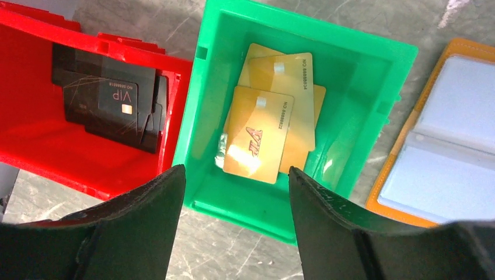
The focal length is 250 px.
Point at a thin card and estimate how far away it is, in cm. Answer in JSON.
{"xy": [262, 108], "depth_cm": 22.7}
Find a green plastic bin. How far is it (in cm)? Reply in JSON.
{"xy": [368, 69], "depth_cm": 17.5}
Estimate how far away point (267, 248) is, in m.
0.28
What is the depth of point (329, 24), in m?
0.14
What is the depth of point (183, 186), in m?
0.15
